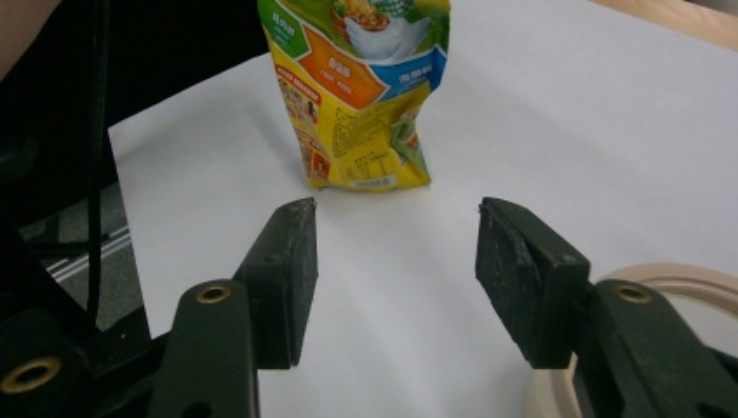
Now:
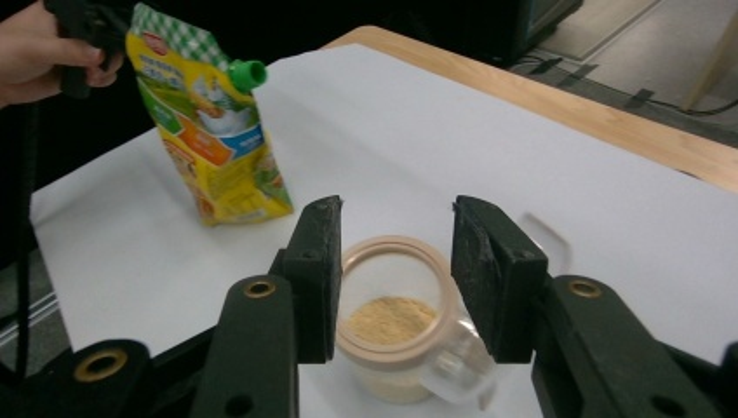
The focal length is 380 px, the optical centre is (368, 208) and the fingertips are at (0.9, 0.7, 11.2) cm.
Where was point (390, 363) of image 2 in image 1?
out of view
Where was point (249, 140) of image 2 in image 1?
[414, 73]
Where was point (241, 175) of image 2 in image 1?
[377, 125]
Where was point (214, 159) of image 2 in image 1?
[353, 98]
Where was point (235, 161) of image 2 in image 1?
[381, 103]
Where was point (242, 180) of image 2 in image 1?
[377, 133]
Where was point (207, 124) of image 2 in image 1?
[356, 42]
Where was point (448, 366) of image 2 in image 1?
out of view
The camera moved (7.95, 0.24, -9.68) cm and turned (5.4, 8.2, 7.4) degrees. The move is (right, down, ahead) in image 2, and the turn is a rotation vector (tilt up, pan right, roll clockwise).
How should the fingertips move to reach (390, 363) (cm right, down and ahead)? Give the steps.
Match in image 1: out of view, so can't triangulate
Depth by eye ≈ 19.0 cm
Right of the camera = (x - centre x) × depth / focal length = (390 - 368) × 19.0 / 380 = 1.1 cm
Down from the camera = (y - centre y) × depth / focal length = (363 - 208) × 19.0 / 380 = 7.8 cm
Offset = (right, down, depth) - fingertips = (1.1, 7.8, 19.0) - (0.9, 0.7, 11.2) = (0.2, 7.1, 7.8) cm
Between the fingers? no
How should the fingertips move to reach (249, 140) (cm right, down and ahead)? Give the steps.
Match in image 1: (414, 73)
Lens distortion: small
Without the rotation = (414, 73) rotated by (-5.4, -8.2, -7.4) degrees = (344, 111)
Shift in x = 344 - 249 = 95 px
Pixels from centre = 344 - 368 = -24 px
Depth = (focal length × move right - pixels from centre × move ahead) / shift = (380 × 7.95 - (-24) × (-9.68)) / 95 = (3021 - 232.32) / 95 = 2788.68 / 95 = 29.4 cm
Right of the camera = (x - centre x) × depth / focal length = (249 - 368) × 29.4 / 380 = -9.2 cm
Down from the camera = (y - centre y) × depth / focal length = (140 - 208) × 29.4 / 380 = -5.3 cm
Offset = (right, down, depth) - fingertips = (-9.2, -5.3, 29.4) - (0.9, 0.7, 11.2) = (-10.1, -6.0, 18.2) cm
Between the fingers? no
